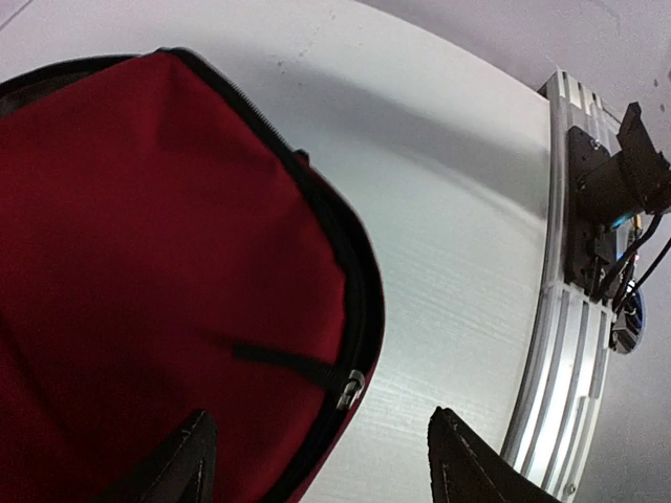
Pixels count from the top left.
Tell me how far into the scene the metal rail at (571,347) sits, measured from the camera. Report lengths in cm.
approximately 25.4 centimetres

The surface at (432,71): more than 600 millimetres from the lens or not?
no

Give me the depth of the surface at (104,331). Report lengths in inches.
approximately 6.0 inches

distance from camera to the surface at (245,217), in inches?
approximately 7.5 inches

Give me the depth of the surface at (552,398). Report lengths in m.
approximately 0.237 metres

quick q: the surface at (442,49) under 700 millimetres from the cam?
yes

